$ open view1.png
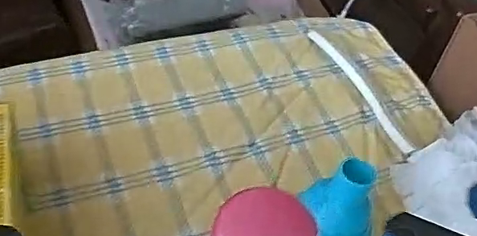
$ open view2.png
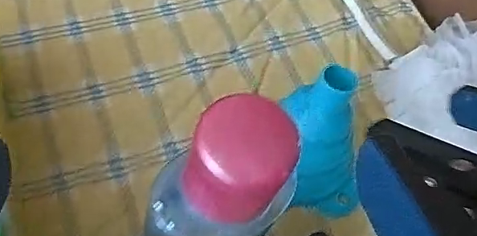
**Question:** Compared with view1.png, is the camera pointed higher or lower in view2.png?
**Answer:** lower

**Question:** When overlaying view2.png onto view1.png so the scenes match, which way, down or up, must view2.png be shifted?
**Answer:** down

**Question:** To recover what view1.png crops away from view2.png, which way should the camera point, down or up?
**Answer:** down

